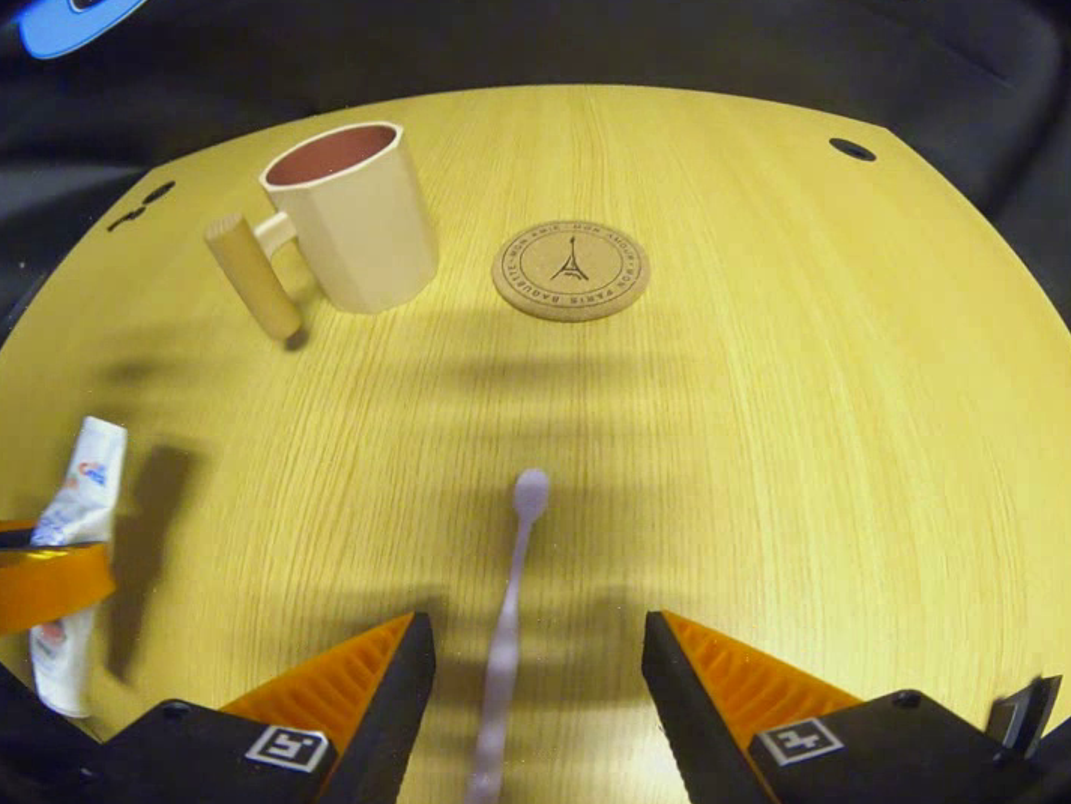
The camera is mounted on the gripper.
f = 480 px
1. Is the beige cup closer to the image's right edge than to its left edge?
no
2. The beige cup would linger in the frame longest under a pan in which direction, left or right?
left
